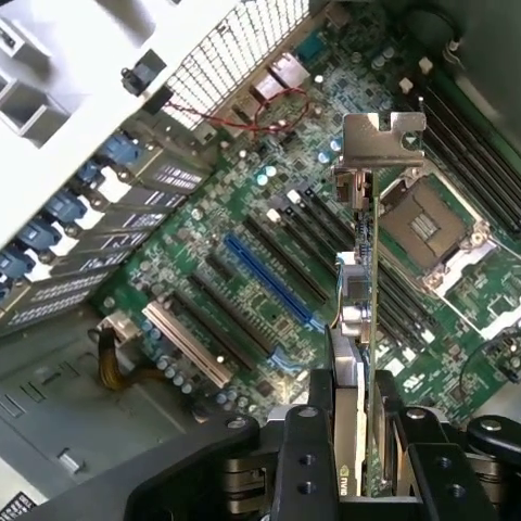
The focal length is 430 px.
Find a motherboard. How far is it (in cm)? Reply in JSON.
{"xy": [482, 259], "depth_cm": 33.2}
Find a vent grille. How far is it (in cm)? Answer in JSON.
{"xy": [250, 33], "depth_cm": 23.7}
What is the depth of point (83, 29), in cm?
32.9
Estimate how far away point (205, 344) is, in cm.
34.1
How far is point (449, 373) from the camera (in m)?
0.345
